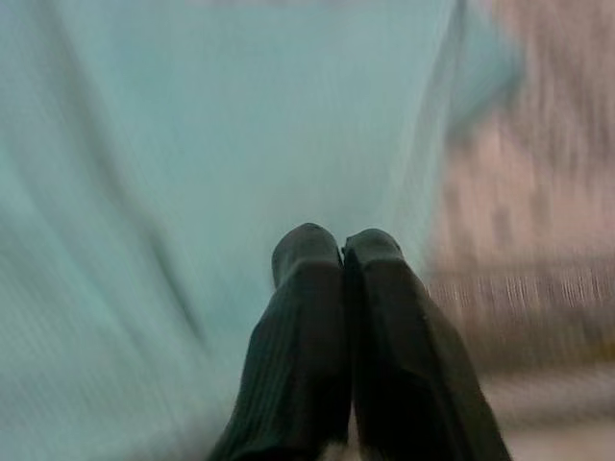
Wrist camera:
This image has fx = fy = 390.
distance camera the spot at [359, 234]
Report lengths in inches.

Roughly 3.8in from the viewpoint.

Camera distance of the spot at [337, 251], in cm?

About 9.3cm.

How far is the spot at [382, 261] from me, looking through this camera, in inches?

3.0in.

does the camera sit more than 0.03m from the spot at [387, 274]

yes

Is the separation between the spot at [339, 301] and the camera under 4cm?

no

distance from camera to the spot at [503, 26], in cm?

Roughly 17.6cm.

